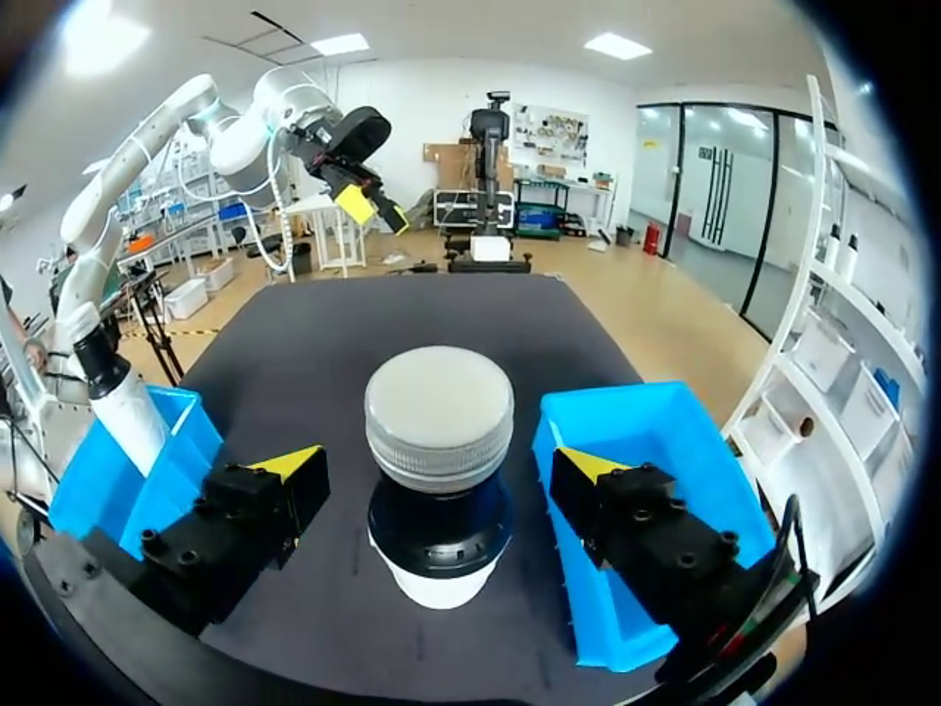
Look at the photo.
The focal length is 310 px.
- the cap at column 438, row 400 camera distance: 76 millimetres.
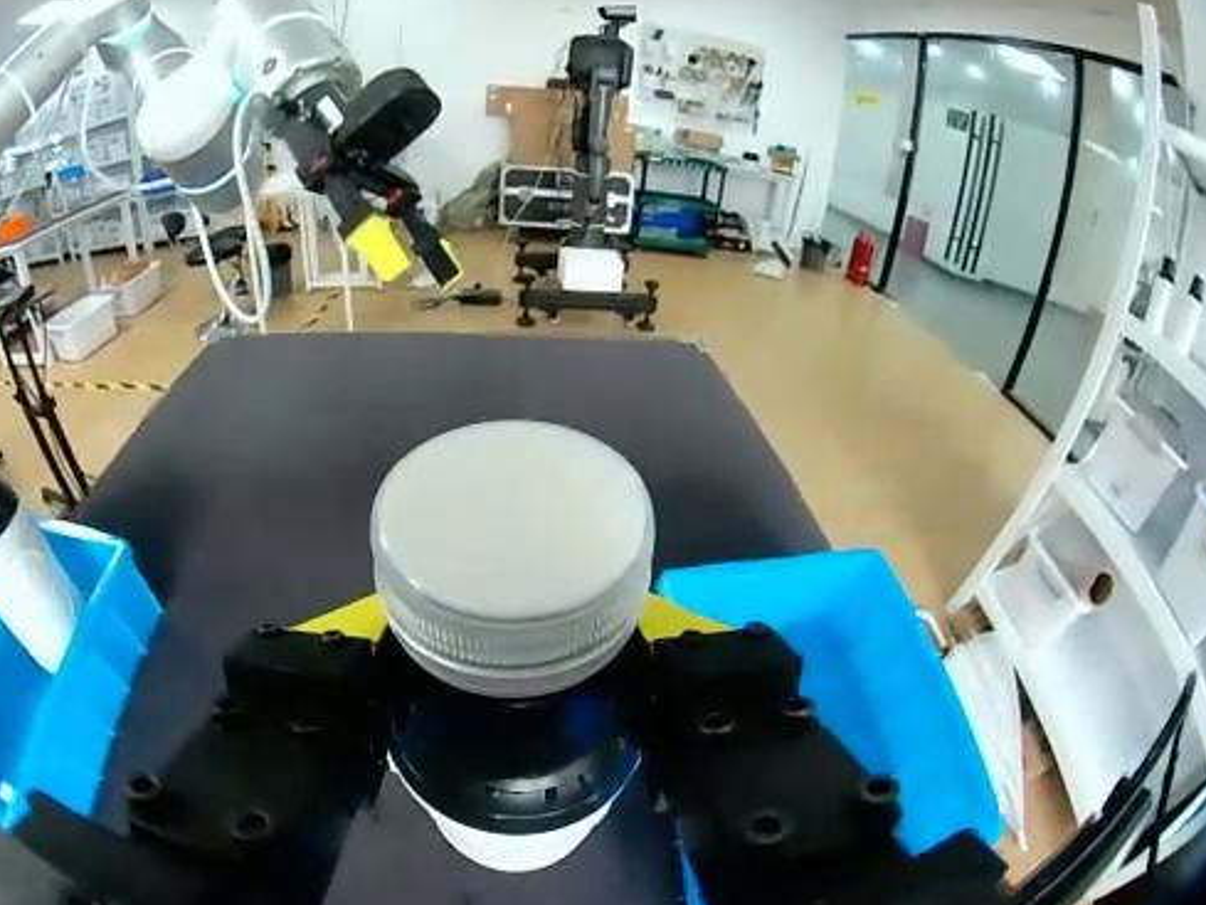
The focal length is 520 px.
- the cap at column 511, row 524 camera distance: 78 millimetres.
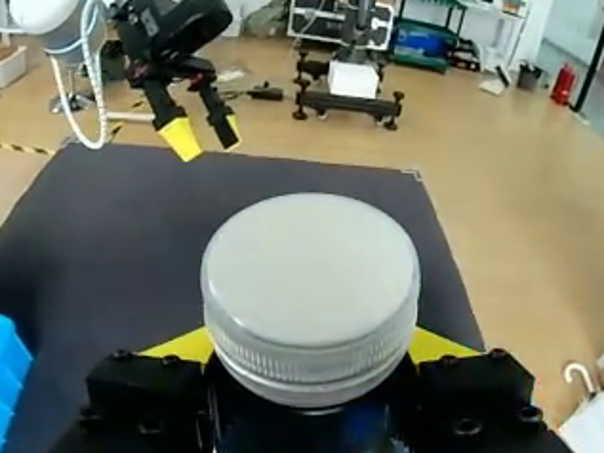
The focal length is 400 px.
- the cap at column 309, row 276 camera distance: 77 millimetres.
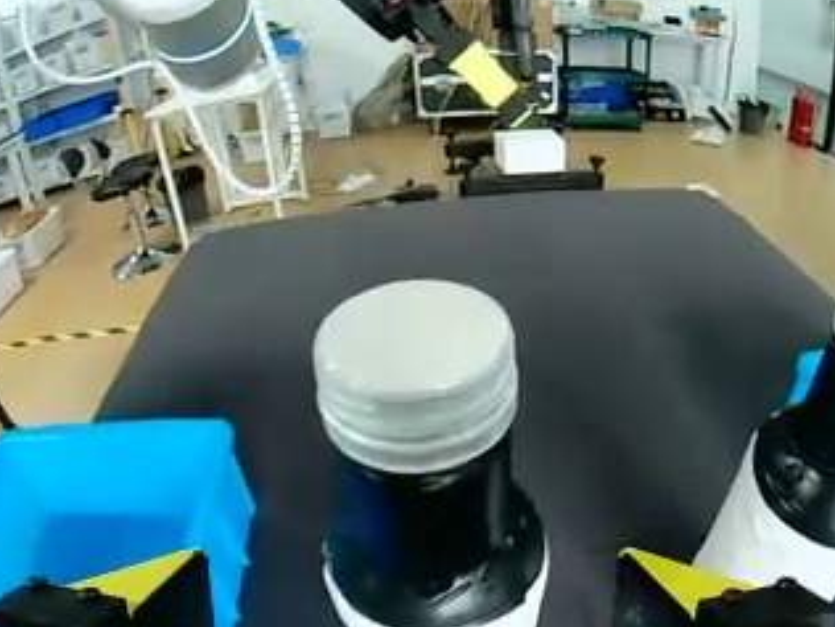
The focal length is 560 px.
- the cap at column 418, row 382 camera distance: 96 millimetres.
